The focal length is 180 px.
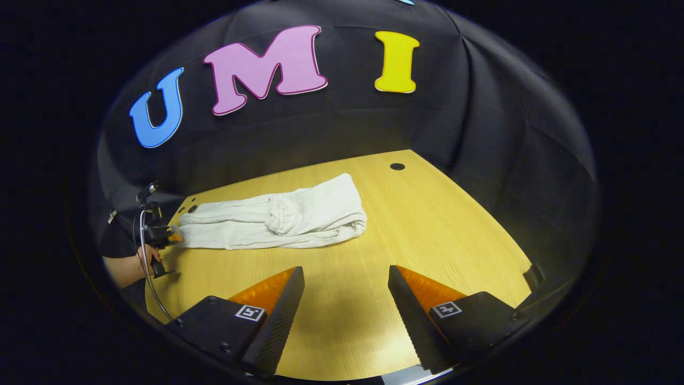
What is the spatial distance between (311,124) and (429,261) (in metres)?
0.557

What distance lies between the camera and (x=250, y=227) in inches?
16.03

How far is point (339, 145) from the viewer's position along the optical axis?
0.628 metres

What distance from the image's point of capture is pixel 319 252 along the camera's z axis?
33.9 centimetres

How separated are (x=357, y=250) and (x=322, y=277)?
95 millimetres

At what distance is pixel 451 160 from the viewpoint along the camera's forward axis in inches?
27.27

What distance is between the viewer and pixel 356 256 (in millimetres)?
319

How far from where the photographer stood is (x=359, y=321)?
20.4 centimetres

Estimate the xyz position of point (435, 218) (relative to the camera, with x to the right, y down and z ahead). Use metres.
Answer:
(0.227, 0.060, 0.376)

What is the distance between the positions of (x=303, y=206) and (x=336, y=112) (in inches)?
14.43

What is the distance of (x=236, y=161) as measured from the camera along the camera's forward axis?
21.87 inches

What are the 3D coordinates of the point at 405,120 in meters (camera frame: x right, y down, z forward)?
(0.246, -0.344, 0.582)

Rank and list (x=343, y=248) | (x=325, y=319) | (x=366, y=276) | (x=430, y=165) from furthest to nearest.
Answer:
(x=430, y=165), (x=343, y=248), (x=366, y=276), (x=325, y=319)

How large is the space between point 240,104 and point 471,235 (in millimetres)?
754

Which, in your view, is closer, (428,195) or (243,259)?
(243,259)

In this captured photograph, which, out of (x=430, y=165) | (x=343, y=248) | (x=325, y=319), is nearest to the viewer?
(x=325, y=319)

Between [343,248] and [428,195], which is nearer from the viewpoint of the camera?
[343,248]

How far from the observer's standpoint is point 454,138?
620 millimetres

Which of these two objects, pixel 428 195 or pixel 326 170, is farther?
pixel 326 170

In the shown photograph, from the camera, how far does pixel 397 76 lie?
1.369 ft

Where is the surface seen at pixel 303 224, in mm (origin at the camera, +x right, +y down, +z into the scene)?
(-91, 71, 379)

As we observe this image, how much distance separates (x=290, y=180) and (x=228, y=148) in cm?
27.8

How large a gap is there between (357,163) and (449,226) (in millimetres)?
432
